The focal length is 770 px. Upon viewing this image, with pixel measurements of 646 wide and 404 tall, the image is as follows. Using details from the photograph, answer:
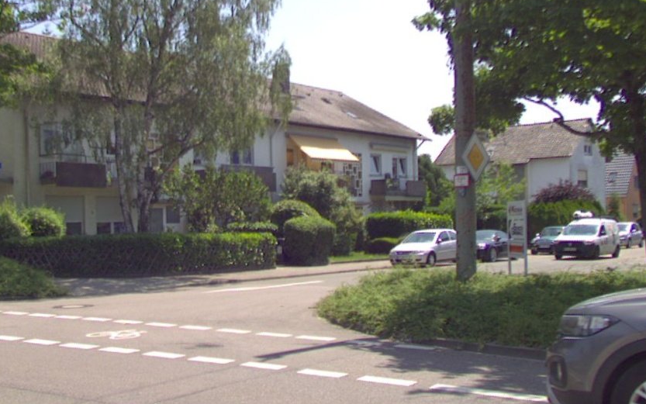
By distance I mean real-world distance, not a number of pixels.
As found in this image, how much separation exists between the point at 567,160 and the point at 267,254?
46.3m

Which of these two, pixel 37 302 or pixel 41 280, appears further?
pixel 41 280

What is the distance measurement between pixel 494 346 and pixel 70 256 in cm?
1603

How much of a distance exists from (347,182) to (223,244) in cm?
1808

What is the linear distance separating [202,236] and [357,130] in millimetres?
19028

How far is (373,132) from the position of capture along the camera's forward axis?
4659 centimetres

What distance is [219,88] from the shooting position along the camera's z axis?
22186 millimetres

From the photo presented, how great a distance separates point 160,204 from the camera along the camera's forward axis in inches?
1264

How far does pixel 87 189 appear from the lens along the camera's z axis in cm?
2842

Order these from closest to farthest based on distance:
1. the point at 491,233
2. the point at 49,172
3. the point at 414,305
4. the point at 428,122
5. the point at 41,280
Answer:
the point at 414,305 < the point at 41,280 < the point at 428,122 < the point at 49,172 < the point at 491,233

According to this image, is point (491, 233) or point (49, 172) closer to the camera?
point (49, 172)

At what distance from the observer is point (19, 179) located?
27.3 metres

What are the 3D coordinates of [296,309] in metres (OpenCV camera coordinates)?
(-0.55, 2.09, 15.62)

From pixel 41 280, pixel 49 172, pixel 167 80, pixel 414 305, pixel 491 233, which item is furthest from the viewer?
pixel 491 233

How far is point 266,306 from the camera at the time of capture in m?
15.9

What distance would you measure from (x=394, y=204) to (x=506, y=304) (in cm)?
3830

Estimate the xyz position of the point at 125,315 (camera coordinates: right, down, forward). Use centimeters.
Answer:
(-363, 202, 1384)

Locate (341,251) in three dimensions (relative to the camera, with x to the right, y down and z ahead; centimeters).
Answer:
(74, 215, 3497)

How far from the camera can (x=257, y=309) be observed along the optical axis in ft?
49.6

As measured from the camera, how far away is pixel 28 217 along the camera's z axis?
25.7 metres

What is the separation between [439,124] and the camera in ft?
66.0

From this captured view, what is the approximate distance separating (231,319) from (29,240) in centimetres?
1252

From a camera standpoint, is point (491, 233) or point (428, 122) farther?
point (491, 233)
